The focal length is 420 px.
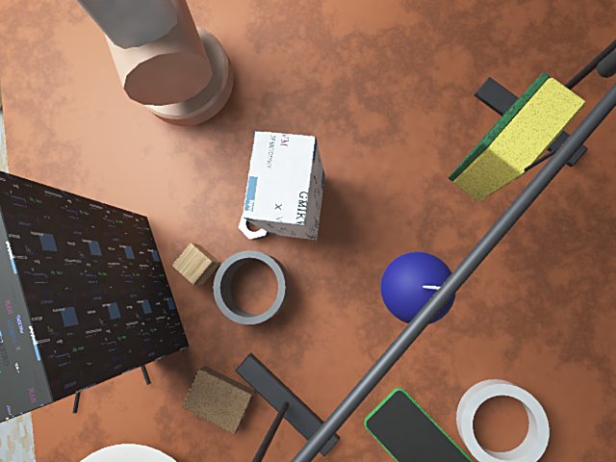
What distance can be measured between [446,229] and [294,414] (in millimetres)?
317

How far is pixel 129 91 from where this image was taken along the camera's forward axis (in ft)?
1.66

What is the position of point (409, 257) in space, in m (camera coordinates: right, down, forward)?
(0.076, 0.020, 0.316)

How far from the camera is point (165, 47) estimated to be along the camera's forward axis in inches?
18.35

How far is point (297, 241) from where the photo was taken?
587 mm

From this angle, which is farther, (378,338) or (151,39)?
(378,338)

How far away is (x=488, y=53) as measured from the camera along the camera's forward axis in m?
0.59

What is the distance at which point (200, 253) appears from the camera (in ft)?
1.83

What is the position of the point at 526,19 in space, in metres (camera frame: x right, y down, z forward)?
(0.308, -0.297, 0.591)

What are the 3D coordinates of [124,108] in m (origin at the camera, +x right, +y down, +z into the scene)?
(-0.278, -0.186, 0.637)

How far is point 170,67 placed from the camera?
0.49 m

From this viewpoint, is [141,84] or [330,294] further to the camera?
[330,294]

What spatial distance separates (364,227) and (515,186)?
0.21 m

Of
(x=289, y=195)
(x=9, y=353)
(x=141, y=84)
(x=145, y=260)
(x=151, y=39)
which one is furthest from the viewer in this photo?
(x=145, y=260)

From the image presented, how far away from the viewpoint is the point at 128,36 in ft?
1.46

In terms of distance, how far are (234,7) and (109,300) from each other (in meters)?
0.47

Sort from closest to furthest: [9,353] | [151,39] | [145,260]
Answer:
[9,353]
[151,39]
[145,260]

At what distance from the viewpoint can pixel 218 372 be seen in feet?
1.88

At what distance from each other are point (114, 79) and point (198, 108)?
167 mm

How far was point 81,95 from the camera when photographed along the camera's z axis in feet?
2.12

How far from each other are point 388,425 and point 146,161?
499 mm

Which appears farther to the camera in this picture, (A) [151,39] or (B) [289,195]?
(A) [151,39]

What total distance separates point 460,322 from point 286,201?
0.972 ft
